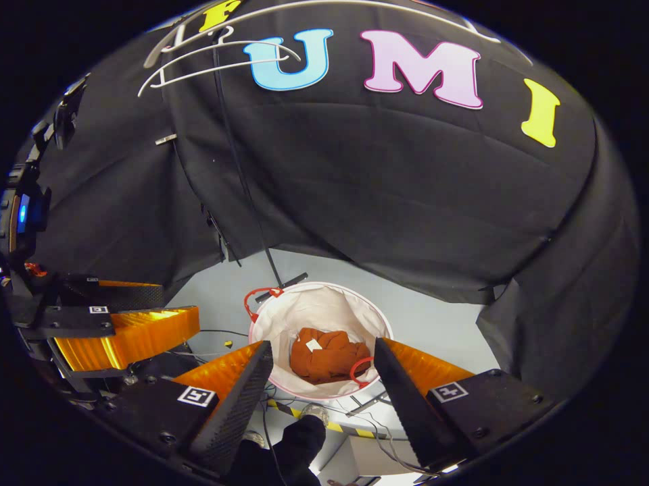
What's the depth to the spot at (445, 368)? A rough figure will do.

0.09 meters.

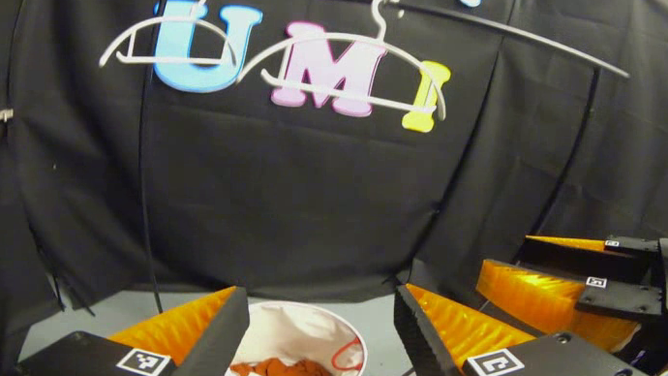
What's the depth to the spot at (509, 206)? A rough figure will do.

0.99 meters.

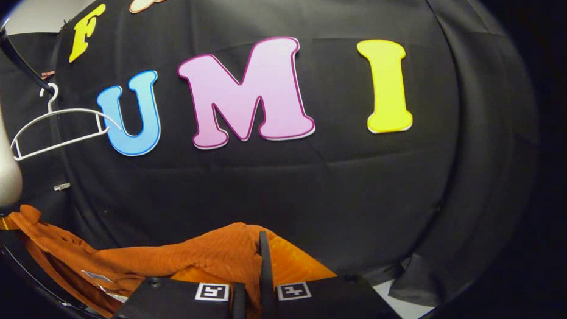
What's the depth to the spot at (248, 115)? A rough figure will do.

0.47 meters.

